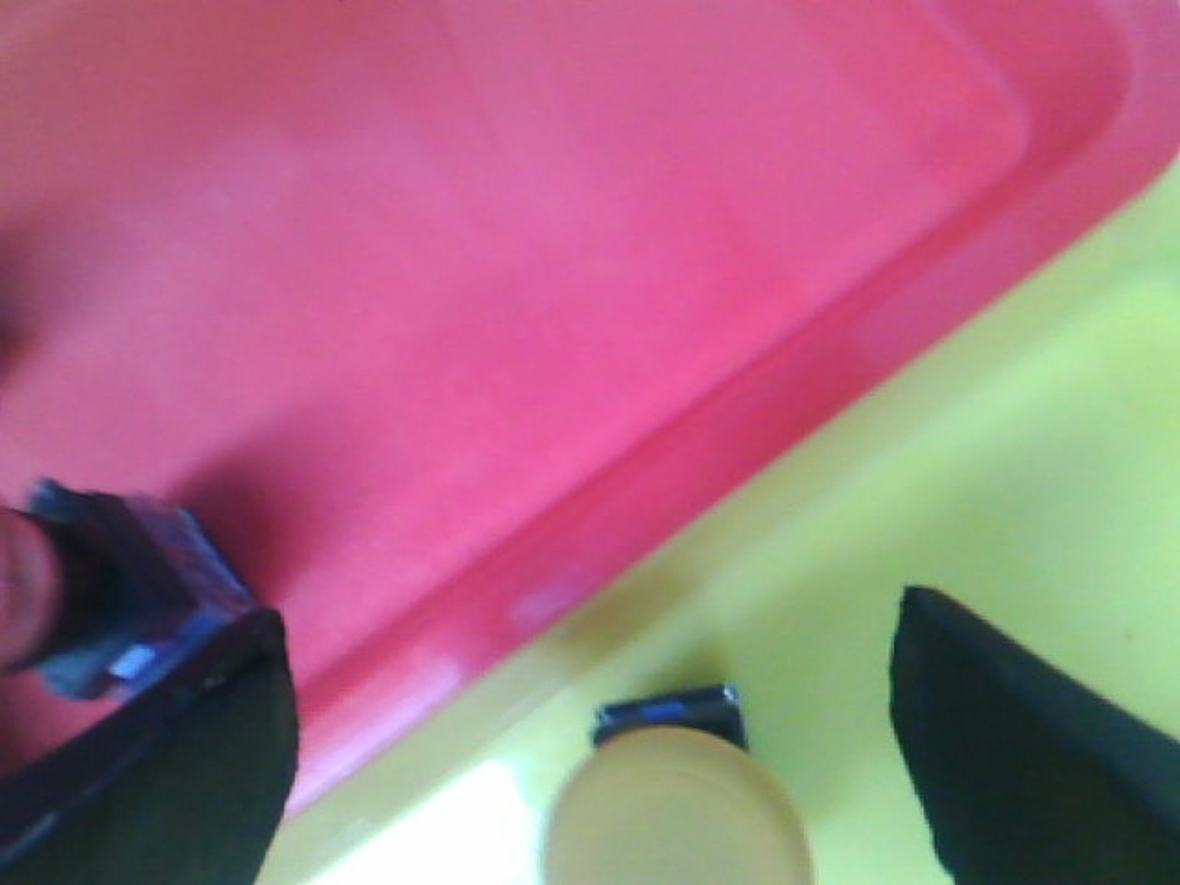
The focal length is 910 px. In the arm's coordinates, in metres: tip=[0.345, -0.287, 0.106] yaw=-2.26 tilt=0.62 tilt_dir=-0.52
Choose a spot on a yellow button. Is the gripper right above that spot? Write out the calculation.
Yellow button: pixel (677, 808)
Going straight down, the gripper lands at: (655, 664)
Offset right in the image ≈ 0.007 m
Offset up in the image ≈ -0.019 m
Image right, in the arm's axes = (cos(yaw), sin(yaw)) = (cos(-2.26), sin(-2.26)) = (-0.636, -0.772)
Image up, in the arm's axes = (-sin(yaw), cos(yaw)) = (0.772, -0.636)
Move = offset right × image right + offset up × image up = 0.007 × (-0.636, -0.772) + (-0.019) × (0.772, -0.636) = (-0.019, 0.007) m
Target = tip + move = (0.345, -0.287) + (-0.019, 0.007) = (0.326, -0.280) m
Length of the move = √((-0.019)² + 0.007²) = 0.02025 m
Lined up (within 0.02 m)? 0.02025 ≥ 0.02, so no
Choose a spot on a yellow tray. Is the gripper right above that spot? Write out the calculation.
Yellow tray: pixel (1033, 463)
Going straight down, the gripper lands at: (655, 664)
Offset right in the image ≈ 0.084 m
Offset up in the image ≈ 0.042 m
Image right, in the arm's axes = (cos(yaw), sin(yaw)) = (cos(-2.26), sin(-2.26)) = (-0.636, -0.772)
Image up, in the arm's axes = (-sin(yaw), cos(yaw)) = (0.772, -0.636)
Move = offset right × image right + offset up × image up = 0.084 × (-0.636, -0.772) + 0.042 × (0.772, -0.636) = (-0.021, -0.092) m
Target = tip + move = (0.345, -0.287) + (-0.021, -0.092) = (0.324, -0.379) m
Length of the move = √((-0.021)² + (-0.092)²) = 0.094 m
Lined up (within 0.02 m)? 0.094 ≥ 0.02, so no
